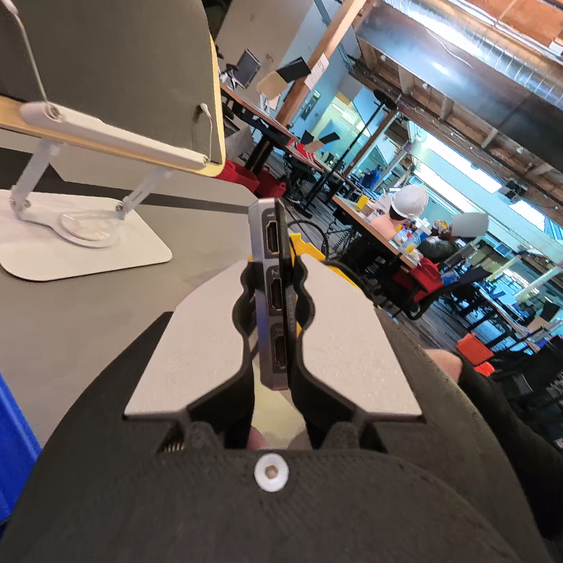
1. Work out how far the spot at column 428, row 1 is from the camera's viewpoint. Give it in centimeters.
313.9 cm
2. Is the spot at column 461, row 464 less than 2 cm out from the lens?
no
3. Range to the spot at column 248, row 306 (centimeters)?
10.0 cm
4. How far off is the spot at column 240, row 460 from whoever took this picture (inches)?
2.0 in
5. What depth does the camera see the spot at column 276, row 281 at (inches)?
5.1 in
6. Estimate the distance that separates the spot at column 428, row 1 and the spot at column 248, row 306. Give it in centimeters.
467.4 cm
